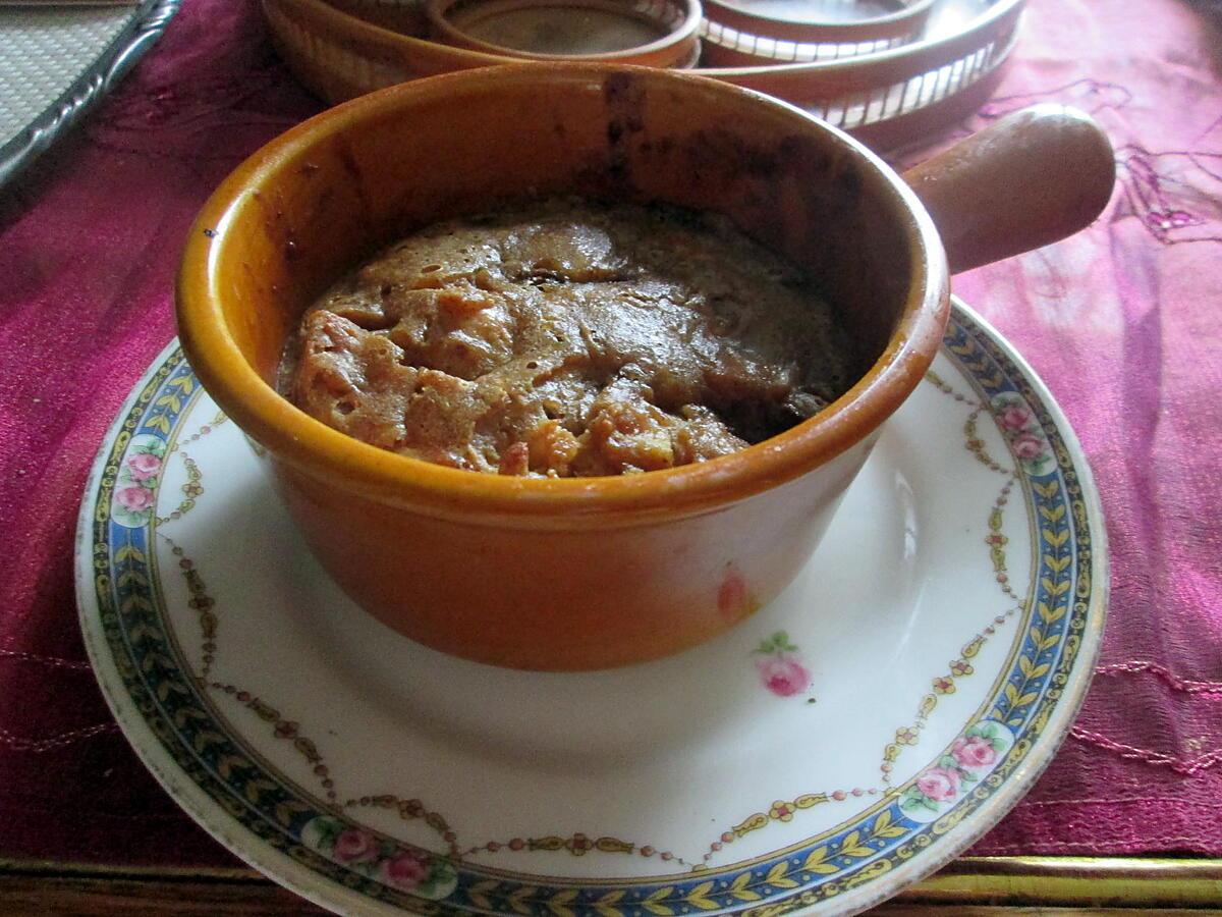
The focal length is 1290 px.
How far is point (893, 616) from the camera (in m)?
0.221
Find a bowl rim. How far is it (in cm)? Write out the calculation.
Pixel: (517, 490)
Opposite edges: (181, 331), (927, 368)
Span in pixels = √((927 − 181)² + (368 − 331)²) = 747 px
Real span ≈ 10.5 cm
Depth = focal length × real span / span in pixels = 1290 × 10.5 / 747 = 18.1 cm
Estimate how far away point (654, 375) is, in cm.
22.3
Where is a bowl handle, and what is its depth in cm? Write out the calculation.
Pixel: (1015, 183)
Opposite edges: (935, 220), (1111, 145)
Span in pixels = √((1111 − 935)² + (220 − 145)²) = 191 px
Real span ≈ 3.5 cm
Depth = focal length × real span / span in pixels = 1290 × 3.5 / 191 = 23.6 cm
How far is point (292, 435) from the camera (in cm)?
17.6
